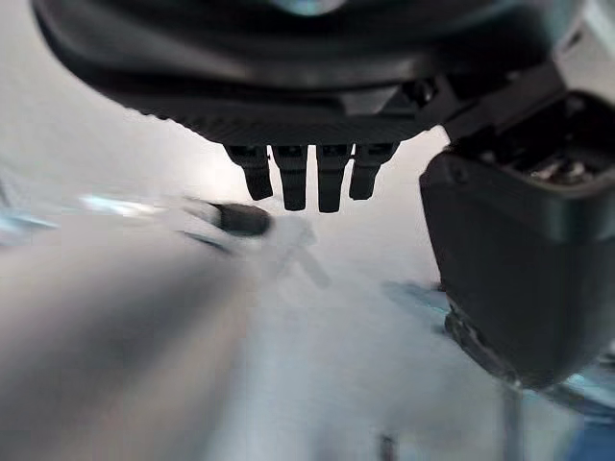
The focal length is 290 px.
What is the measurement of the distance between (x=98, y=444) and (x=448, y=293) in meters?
0.143

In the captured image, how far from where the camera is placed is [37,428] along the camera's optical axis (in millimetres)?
103

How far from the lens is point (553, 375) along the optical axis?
70mm

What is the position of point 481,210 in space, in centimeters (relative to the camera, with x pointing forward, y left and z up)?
(6.4, -3.5, 0.6)

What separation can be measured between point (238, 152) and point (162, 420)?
0.124m

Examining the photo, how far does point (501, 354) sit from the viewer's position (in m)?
0.080

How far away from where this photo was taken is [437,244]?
8.2 cm

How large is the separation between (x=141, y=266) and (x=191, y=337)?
87 millimetres

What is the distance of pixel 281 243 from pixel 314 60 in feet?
1.763

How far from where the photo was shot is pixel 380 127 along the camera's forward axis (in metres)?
0.072

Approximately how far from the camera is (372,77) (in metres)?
0.053

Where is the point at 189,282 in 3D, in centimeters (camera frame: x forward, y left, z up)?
(14.7, 6.6, -2.1)

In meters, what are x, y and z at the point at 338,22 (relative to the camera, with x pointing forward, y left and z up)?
(0.043, -0.003, 0.032)

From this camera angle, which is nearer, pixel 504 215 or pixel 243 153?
pixel 504 215

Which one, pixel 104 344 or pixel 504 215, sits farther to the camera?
pixel 104 344

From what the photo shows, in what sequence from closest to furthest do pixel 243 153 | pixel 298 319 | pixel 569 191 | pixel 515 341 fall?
1. pixel 569 191
2. pixel 515 341
3. pixel 243 153
4. pixel 298 319

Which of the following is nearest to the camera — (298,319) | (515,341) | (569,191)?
(569,191)

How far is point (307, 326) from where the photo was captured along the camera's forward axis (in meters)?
0.612

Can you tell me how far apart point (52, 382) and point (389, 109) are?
0.160 meters

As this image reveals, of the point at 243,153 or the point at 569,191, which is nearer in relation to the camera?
the point at 569,191

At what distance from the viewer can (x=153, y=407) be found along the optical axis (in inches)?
5.24

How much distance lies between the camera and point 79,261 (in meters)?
0.164

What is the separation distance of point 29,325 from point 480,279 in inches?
7.04
